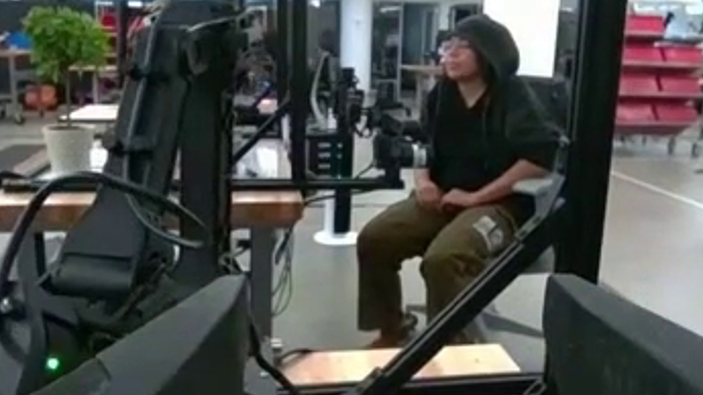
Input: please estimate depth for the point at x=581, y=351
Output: 0.3 ft
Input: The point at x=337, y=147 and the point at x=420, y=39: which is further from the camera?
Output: The point at x=420, y=39
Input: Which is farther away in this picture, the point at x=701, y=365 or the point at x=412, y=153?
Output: The point at x=412, y=153
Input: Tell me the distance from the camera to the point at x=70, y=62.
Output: 5.8 ft
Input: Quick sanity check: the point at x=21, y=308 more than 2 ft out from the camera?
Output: No
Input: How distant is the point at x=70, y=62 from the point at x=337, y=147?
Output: 2.6 ft
